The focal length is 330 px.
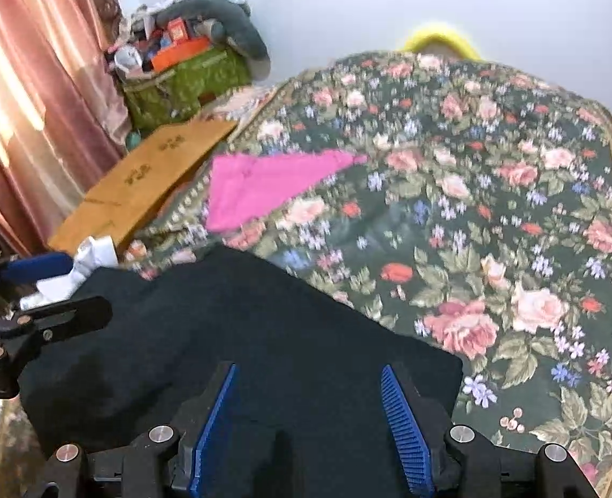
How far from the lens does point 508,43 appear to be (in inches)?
37.75

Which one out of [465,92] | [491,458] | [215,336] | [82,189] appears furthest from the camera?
[82,189]

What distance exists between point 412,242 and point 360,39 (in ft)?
4.49

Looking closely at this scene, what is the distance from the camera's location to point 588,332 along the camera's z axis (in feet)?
0.63

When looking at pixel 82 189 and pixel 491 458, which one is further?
pixel 82 189

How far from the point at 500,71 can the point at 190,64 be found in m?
1.31

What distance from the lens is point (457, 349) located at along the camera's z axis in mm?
230

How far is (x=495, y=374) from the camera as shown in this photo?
204mm

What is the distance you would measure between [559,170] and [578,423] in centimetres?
34.8

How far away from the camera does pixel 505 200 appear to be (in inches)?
13.96

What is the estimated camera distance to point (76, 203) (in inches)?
54.89

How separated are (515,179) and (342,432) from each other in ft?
1.31

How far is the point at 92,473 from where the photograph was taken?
0.06m

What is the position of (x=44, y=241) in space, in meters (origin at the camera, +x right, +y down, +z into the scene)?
(-1.302, -0.085, 1.273)

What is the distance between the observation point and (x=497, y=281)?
268 millimetres

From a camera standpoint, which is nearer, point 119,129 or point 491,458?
point 491,458

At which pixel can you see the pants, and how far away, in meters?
[265,321], 0.234 meters

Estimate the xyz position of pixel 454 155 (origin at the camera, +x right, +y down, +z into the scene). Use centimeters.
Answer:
(20.3, -13.4, 41.2)
